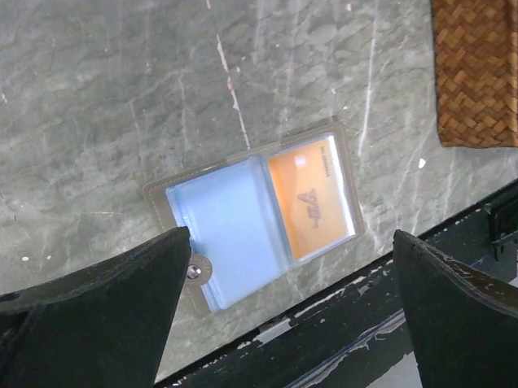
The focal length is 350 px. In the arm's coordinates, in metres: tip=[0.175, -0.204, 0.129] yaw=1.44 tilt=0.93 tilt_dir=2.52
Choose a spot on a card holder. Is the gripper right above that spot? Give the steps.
Card holder: at (265, 205)
Spot straight below the gripper: (213, 206)
Offset right in the picture ≈ 0.040 m
Offset up in the picture ≈ -0.002 m
Picture right, in the arm's axes = (cos(yaw), sin(yaw)) = (cos(1.44), sin(1.44)) = (0.130, 0.991)
Picture up, in the arm's axes = (-sin(yaw), cos(yaw)) = (-0.991, 0.130)
Move = offset right × picture right + offset up × picture up = 0.040 × (0.130, 0.991) + (-0.002) × (-0.991, 0.130) = (0.007, 0.039) m
New position = tip + move = (0.175, -0.204) + (0.007, 0.039) = (0.182, -0.165) m
Length of the move = √(0.007² + 0.039²) = 0.040 m
Lined up (within 0.02 m)? 0.040 ≥ 0.02, so no
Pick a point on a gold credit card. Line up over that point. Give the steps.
Gold credit card: at (301, 167)
Spot straight below the gripper: (213, 206)
Offset right in the picture ≈ 0.068 m
Offset up in the picture ≈ 0.026 m
Picture right, in the arm's axes = (cos(yaw), sin(yaw)) = (cos(1.44), sin(1.44)) = (0.130, 0.991)
Picture up, in the arm's axes = (-sin(yaw), cos(yaw)) = (-0.991, 0.130)
Move = offset right × picture right + offset up × picture up = 0.068 × (0.130, 0.991) + 0.026 × (-0.991, 0.130) = (-0.017, 0.071) m
New position = tip + move = (0.175, -0.204) + (-0.017, 0.071) = (0.158, -0.133) m
Length of the move = √((-0.017)² + 0.071²) = 0.073 m
Lined up to begin with (within 0.02 m)? 0.073 ≥ 0.02, so no
